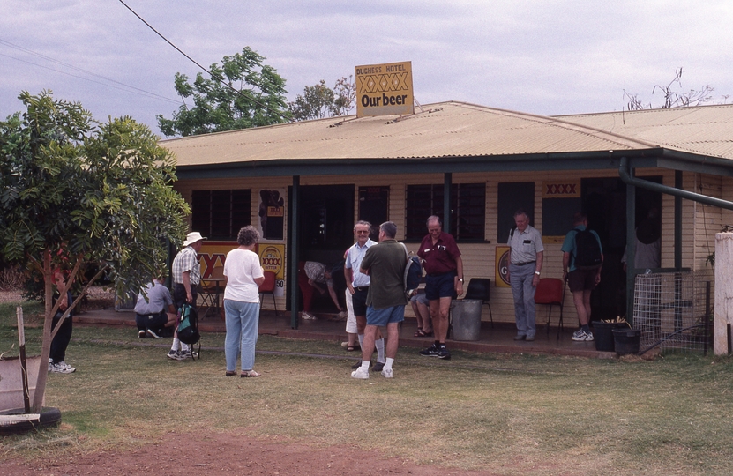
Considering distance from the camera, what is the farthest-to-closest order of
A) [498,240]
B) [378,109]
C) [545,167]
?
[378,109]
[498,240]
[545,167]

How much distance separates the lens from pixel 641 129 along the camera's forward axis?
43.6 ft

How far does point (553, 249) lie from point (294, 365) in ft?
15.7

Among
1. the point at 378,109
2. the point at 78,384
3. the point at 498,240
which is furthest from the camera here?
the point at 378,109

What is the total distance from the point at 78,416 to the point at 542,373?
474 centimetres

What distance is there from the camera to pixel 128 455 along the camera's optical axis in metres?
6.00

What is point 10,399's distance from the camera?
6.64 metres

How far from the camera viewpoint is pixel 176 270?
33.9 feet

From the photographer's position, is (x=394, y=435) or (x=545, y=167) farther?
(x=545, y=167)

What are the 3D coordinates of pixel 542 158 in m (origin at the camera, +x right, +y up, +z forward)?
(2.13, 0.96, 10.41)

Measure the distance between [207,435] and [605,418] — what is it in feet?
10.1

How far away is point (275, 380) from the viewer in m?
8.89

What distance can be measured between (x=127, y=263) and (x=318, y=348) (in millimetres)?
4911

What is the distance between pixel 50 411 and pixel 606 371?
5585mm

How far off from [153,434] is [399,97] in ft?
35.0

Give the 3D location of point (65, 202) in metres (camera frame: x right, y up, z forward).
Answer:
(-2.26, 0.27, 6.47)

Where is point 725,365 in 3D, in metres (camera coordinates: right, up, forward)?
(3.66, -1.30, 8.77)

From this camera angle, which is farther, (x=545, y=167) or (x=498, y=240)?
(x=498, y=240)

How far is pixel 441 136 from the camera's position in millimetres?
13141

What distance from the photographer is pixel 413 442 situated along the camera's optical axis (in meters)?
6.25

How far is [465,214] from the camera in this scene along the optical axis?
13672 mm

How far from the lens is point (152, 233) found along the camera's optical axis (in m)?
6.82

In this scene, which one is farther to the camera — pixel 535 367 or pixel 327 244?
pixel 327 244
